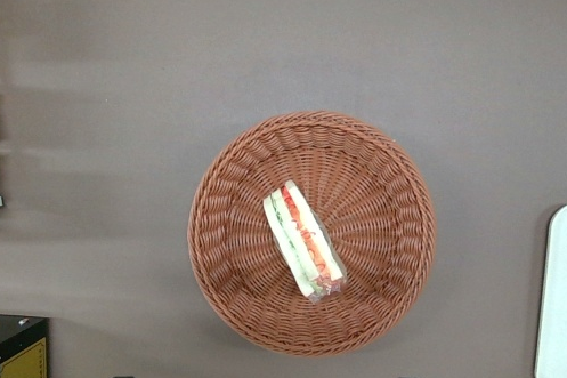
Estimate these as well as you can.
**Question:** Tell me if the basket would slide into a 25 inches opening without touching the sides.
**Answer:** Yes.

